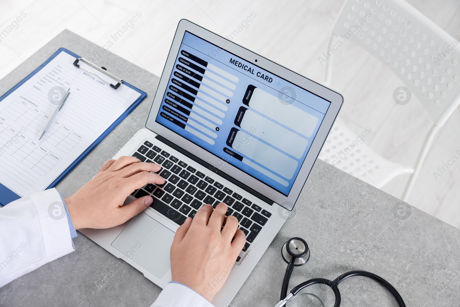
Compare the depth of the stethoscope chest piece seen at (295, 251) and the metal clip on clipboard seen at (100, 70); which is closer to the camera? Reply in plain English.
Looking at the stethoscope chest piece seen at (295, 251) and the metal clip on clipboard seen at (100, 70), the camera sits closer to the stethoscope chest piece.

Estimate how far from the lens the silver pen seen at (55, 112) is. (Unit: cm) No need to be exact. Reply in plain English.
The depth of the silver pen seen at (55, 112) is 93 cm.

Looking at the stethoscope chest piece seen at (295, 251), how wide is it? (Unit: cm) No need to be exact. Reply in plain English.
The width across the stethoscope chest piece seen at (295, 251) works out to 5 cm.

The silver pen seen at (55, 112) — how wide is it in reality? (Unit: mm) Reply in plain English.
The silver pen seen at (55, 112) has a width of 10 mm.

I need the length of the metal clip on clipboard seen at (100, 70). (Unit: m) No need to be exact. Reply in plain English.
The overall length of the metal clip on clipboard seen at (100, 70) works out to 0.11 m.

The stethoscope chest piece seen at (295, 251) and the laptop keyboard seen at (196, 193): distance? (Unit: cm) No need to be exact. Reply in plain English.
Taking depth into account, the stethoscope chest piece seen at (295, 251) and the laptop keyboard seen at (196, 193) are 20 cm apart.

